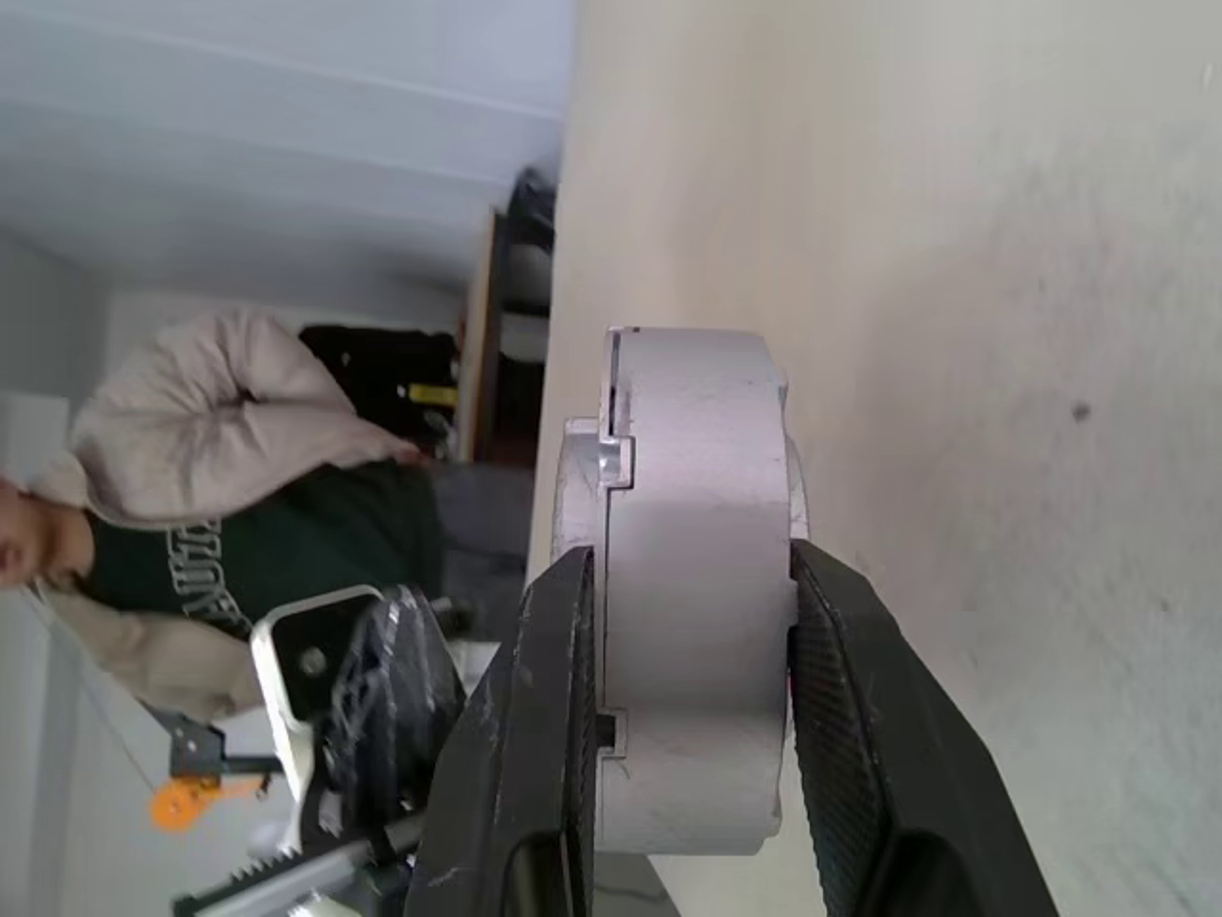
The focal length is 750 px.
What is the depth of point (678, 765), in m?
0.094
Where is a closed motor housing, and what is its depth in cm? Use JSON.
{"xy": [688, 593], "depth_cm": 9.2}
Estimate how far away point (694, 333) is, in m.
0.114
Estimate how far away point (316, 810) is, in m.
0.210
